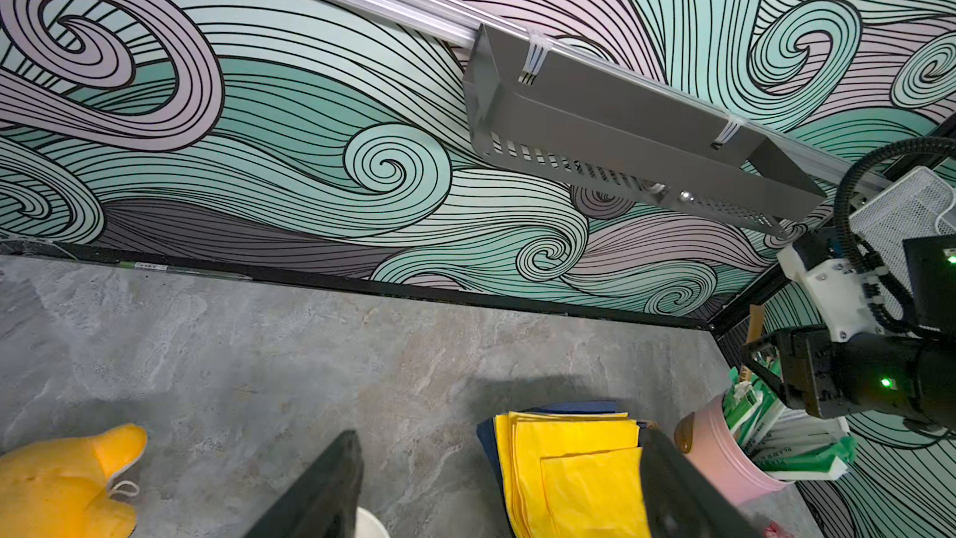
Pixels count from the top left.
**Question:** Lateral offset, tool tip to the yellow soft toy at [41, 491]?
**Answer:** 32.9cm to the left.

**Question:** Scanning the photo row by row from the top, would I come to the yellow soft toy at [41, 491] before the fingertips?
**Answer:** No.

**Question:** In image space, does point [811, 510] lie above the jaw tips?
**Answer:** No.

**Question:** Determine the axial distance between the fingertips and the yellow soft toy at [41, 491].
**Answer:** 11.3cm.

